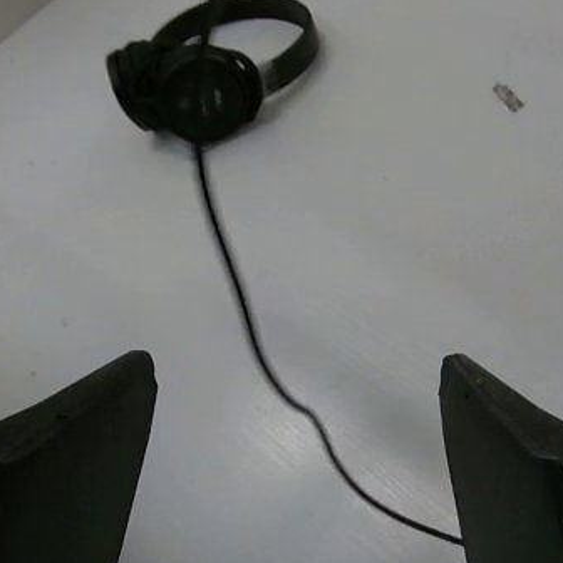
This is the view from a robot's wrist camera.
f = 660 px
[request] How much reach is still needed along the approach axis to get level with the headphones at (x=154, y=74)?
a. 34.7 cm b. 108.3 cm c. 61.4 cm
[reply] a
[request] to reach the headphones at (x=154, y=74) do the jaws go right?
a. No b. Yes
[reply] a
